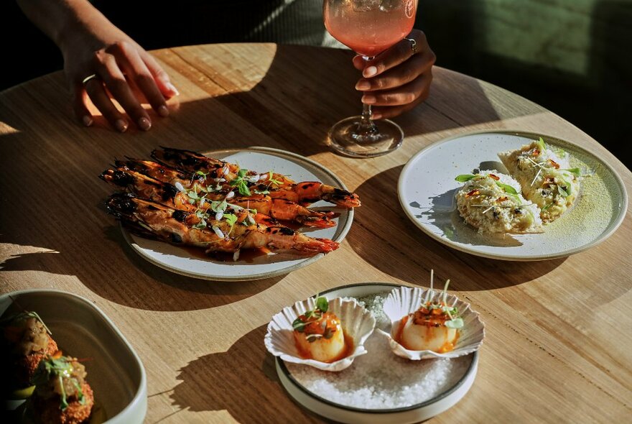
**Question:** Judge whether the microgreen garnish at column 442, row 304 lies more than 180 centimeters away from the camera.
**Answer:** No.

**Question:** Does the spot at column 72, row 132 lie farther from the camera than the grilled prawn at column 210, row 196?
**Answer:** Yes.

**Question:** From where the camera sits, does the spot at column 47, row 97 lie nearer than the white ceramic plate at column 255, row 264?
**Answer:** No.

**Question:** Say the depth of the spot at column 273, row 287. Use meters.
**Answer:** 0.910 meters.

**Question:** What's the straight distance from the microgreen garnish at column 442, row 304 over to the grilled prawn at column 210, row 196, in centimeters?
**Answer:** 25.6 centimeters.

